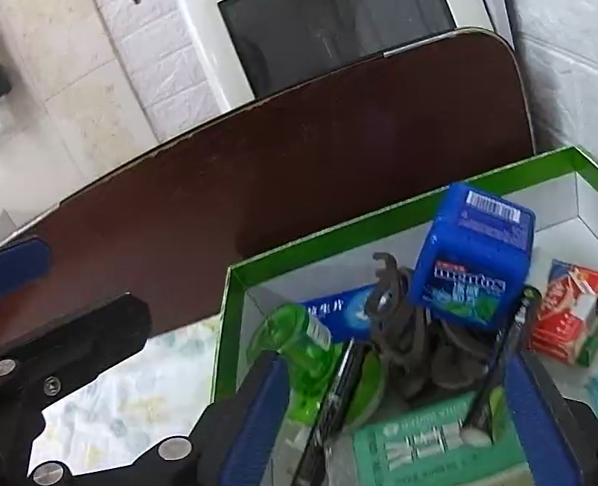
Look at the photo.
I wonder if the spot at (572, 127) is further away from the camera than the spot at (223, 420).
yep
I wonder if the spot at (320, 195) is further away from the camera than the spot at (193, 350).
nope
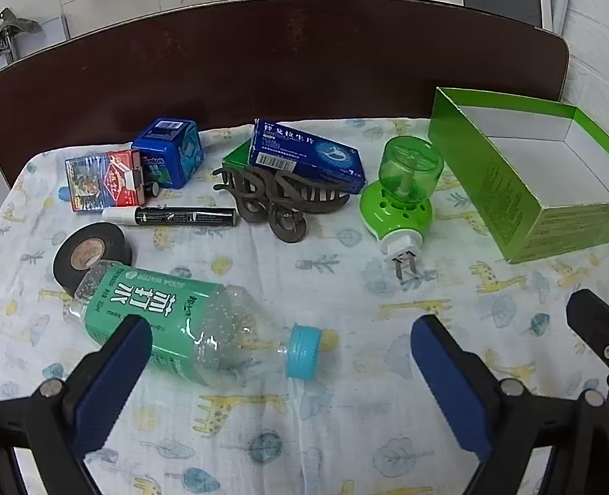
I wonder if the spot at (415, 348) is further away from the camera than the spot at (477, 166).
nope
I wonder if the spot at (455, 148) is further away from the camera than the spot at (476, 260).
yep
